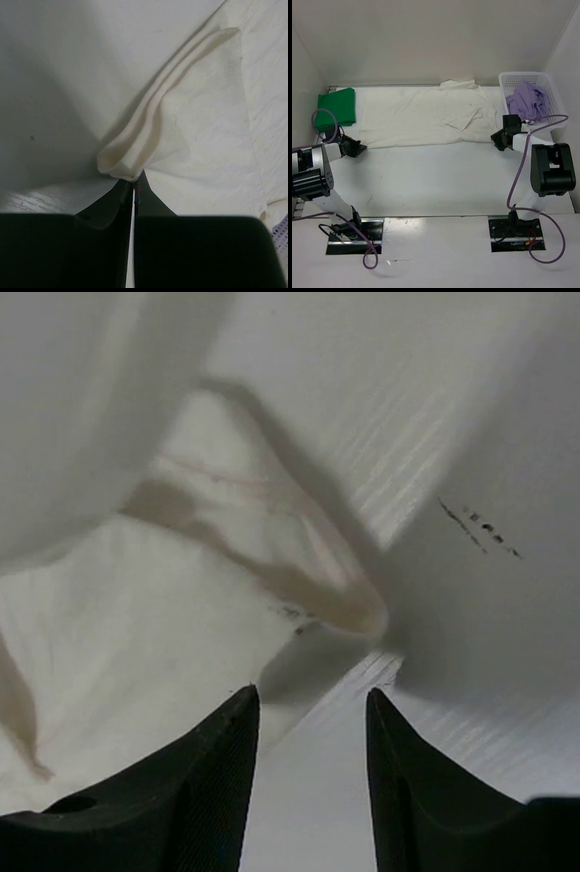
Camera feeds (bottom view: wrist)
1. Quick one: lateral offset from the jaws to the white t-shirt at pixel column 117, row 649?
6.6 centimeters left
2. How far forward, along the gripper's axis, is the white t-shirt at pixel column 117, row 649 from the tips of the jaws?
about 3.6 centimeters
